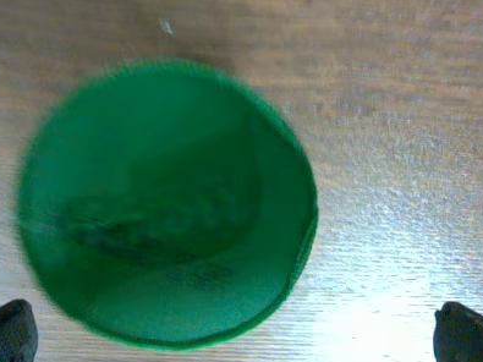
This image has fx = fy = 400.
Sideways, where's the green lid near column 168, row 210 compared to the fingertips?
left 0.6 inches
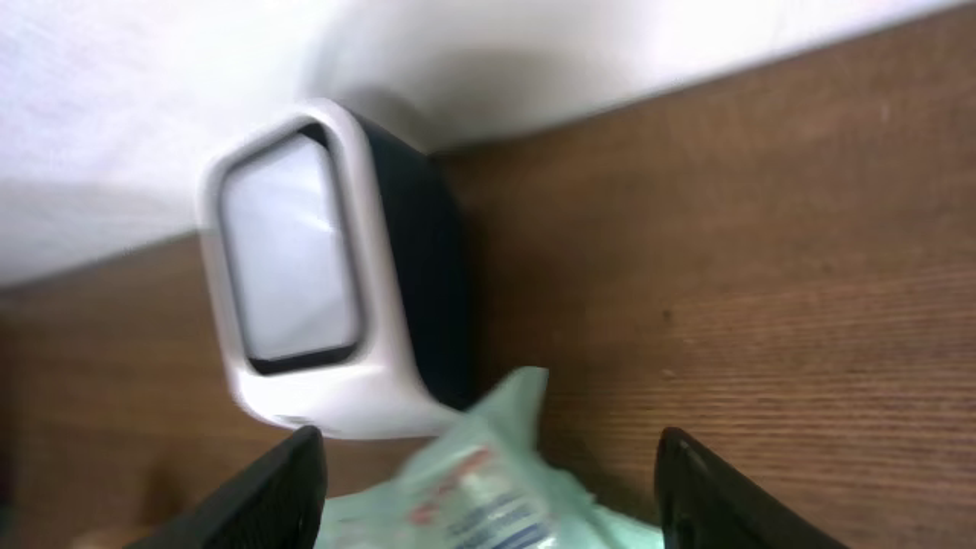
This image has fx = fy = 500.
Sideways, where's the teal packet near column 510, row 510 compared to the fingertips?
right 0.3 inches
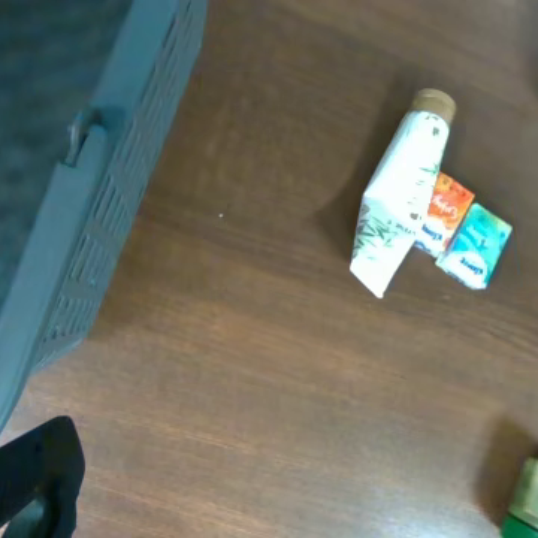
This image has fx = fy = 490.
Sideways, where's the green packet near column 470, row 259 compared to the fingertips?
right 5.7 inches
